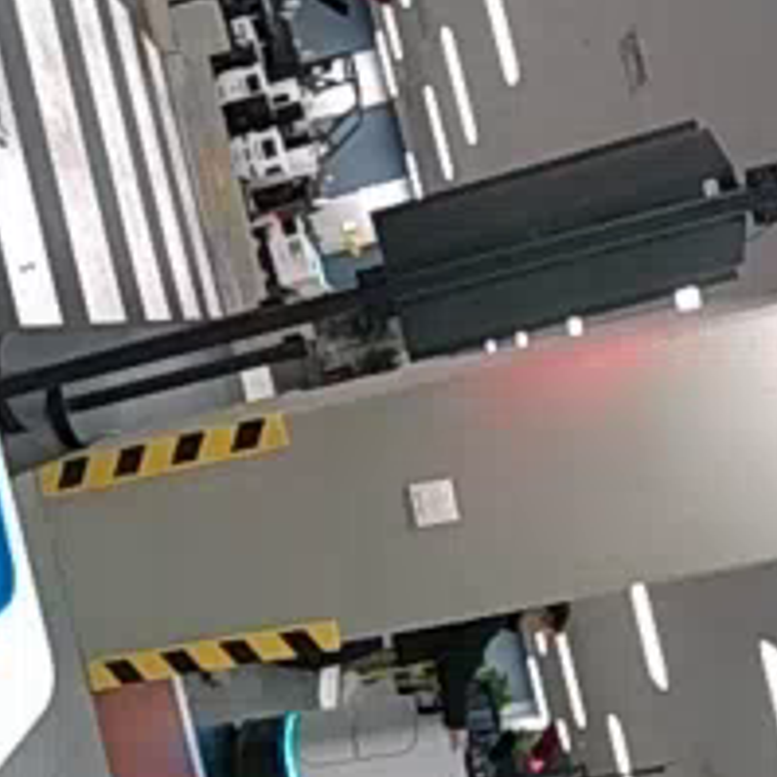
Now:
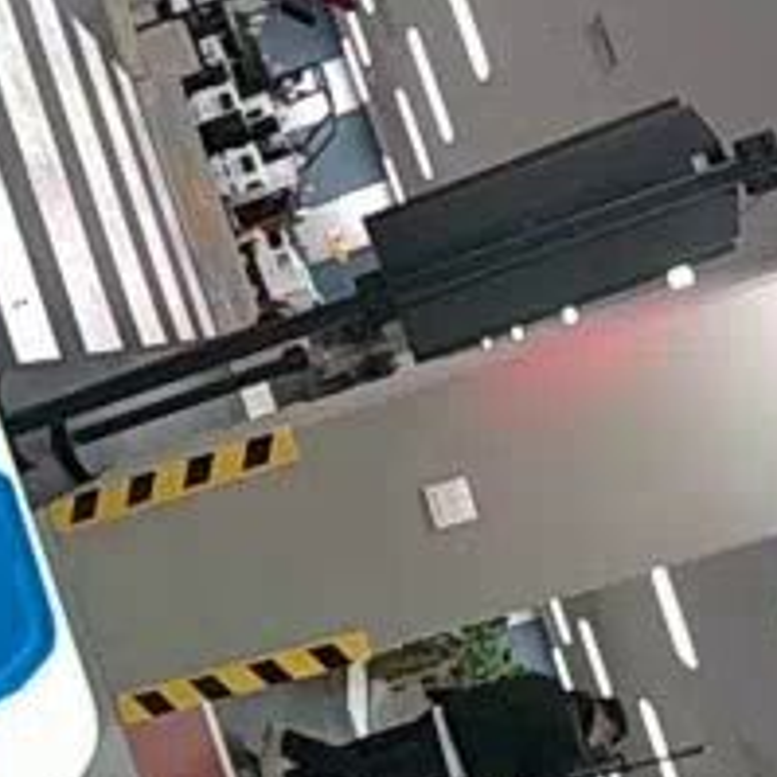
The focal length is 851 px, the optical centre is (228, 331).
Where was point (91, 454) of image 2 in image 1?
[84, 423]
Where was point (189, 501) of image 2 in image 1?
[176, 478]
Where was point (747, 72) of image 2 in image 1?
[775, 100]
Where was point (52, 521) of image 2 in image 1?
[39, 485]
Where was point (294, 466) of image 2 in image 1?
[283, 452]
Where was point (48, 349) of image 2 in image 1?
[52, 314]
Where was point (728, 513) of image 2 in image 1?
[708, 538]
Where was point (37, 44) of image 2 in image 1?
[67, 9]
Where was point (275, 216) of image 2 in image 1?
[291, 203]
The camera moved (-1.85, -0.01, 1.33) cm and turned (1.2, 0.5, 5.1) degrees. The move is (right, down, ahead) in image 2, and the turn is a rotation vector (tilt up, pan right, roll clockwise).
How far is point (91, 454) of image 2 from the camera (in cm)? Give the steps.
Match in image 1: (84, 423)
Lens distortion: small
With the camera's turn undone = (84, 423) rotated by (-1.2, -0.5, -5.1) degrees = (86, 454)
Shift in x = 86 - 91 = -5 px, too small to triangulate
Estimated depth: about 316.6 cm
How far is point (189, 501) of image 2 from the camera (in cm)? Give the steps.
Match in image 1: (176, 478)
Lens distortion: small
With the camera's turn undone = (176, 478) rotated by (-1.2, -0.5, -5.1) degrees = (182, 501)
Shift in x = 182 - 189 = -7 px, too small to triangulate
Estimated depth: about 255.4 cm
